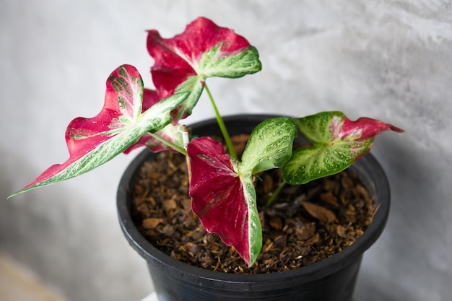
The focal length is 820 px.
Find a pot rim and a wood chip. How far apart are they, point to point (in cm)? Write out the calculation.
Pot rim: pixel (260, 278), depth ~ 50.7 cm
Wood chip: pixel (319, 212), depth ~ 59.7 cm
Offset in the image plane ~ 5.8 cm
Depth offset = 59.7 - 50.7 = 9.0 cm
Straight-line distance = sqrt(offset in the image plane**2 + depth offset**2) = sqrt(5.8**2 + 9.0**2) = 10.7 cm
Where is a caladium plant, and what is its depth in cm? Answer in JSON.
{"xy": [206, 153], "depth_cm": 51.2}
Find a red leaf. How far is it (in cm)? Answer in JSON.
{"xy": [219, 195], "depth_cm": 50.9}
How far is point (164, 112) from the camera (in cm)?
48.1
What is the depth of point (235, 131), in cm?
66.5
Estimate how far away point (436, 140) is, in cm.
59.7
